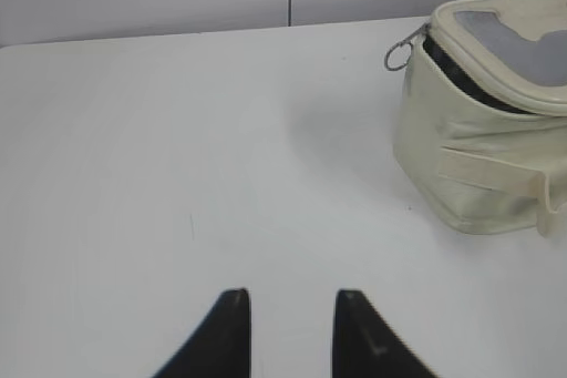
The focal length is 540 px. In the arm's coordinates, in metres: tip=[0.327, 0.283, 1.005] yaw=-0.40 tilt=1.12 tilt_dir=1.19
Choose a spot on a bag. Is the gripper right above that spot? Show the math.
Bag: at (512, 118)
Going straight down, the gripper lands: below the picture
Error right in the picture ≈ 0.145 m
Error up in the picture ≈ 0.219 m
Picture right, in the arm's axes = (cos(yaw), sin(yaw)) = (cos(-0.40), sin(-0.40)) = (0.921, -0.389)
Picture up, in the arm's axes = (-sin(yaw), cos(yaw)) = (0.389, 0.921)
Move = error right · picture right + error up · picture up = 0.145 · (0.921, -0.389) + 0.219 · (0.389, 0.921) = (0.219, 0.145) m
Target = tip + move = (0.327, 0.283) + (0.219, 0.145) = (0.546, 0.428) m
Length of the move = √(0.219² + 0.145²) = 0.263 m
Lined up (within 0.02 m)? 0.263 ≥ 0.02, so no
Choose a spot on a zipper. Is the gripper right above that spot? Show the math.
Zipper: at (480, 84)
Going straight down, the gripper lands: below the picture
Error right in the picture ≈ 0.129 m
Error up in the picture ≈ 0.245 m
Picture right, in the arm's axes = (cos(yaw), sin(yaw)) = (cos(-0.40), sin(-0.40)) = (0.921, -0.389)
Picture up, in the arm's axes = (-sin(yaw), cos(yaw)) = (0.389, 0.921)
Move = error right · picture right + error up · picture up = 0.129 · (0.921, -0.389) + 0.245 · (0.389, 0.921) = (0.214, 0.175) m
Target = tip + move = (0.327, 0.283) + (0.214, 0.175) = (0.541, 0.458) m
Length of the move = √(0.214² + 0.175²) = 0.276 m
Lined up (within 0.02 m)? 0.276 ≥ 0.02, so no
